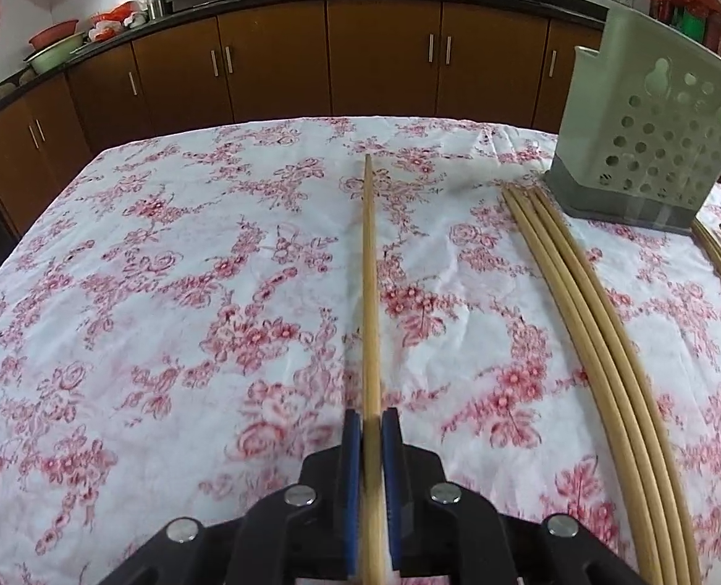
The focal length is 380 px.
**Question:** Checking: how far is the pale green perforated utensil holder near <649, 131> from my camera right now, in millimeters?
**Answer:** 159mm

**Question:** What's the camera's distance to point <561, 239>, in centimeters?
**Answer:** 18.8cm

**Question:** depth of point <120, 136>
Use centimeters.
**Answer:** 128.7cm

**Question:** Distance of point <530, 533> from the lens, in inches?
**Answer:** 2.5in

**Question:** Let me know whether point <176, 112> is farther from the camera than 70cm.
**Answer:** yes

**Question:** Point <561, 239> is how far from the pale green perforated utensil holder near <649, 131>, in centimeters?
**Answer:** 9.3cm

